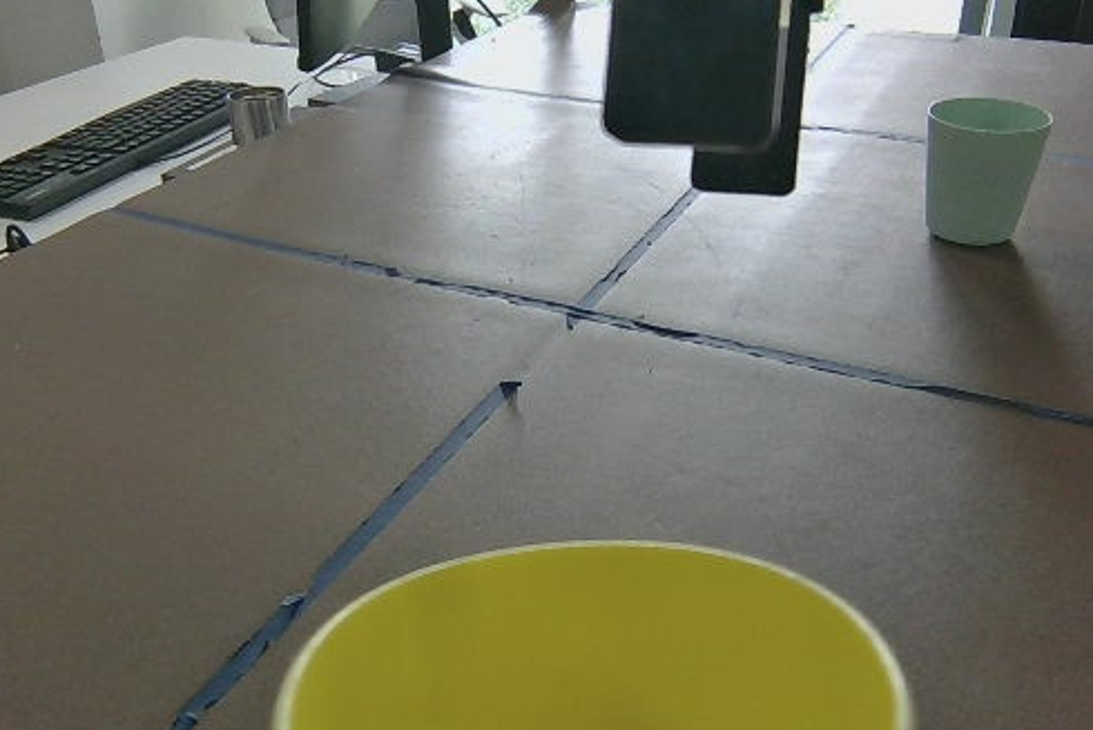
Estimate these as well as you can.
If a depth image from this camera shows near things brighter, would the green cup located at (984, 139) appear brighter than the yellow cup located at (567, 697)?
No.
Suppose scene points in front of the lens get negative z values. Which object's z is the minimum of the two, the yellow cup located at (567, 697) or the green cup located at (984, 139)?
The green cup.
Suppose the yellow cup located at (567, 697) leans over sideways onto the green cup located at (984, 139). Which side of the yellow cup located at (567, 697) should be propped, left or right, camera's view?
Right.
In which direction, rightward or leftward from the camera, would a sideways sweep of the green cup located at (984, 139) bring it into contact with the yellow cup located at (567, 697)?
Leftward.
